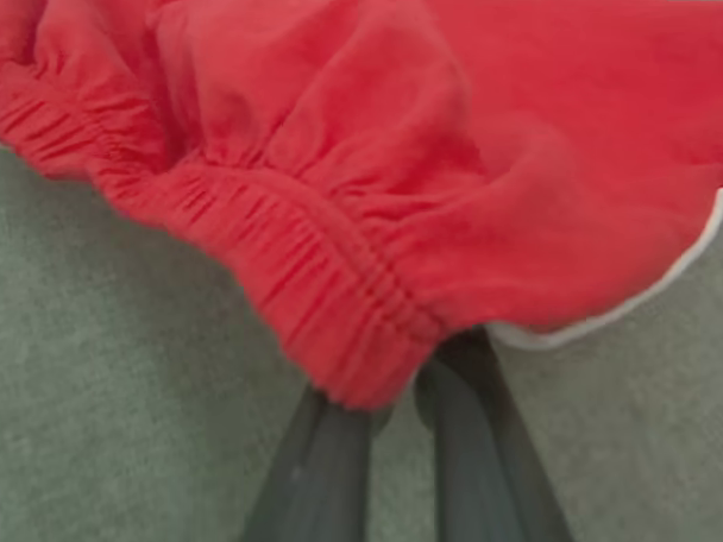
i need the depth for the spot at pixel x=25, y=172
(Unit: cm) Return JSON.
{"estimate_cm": 17.0}
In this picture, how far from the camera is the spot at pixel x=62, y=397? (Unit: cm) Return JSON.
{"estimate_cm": 13.7}
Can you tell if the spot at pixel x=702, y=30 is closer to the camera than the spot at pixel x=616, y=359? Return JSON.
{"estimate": false}
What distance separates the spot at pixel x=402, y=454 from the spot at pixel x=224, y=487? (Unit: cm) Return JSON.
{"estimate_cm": 4.0}
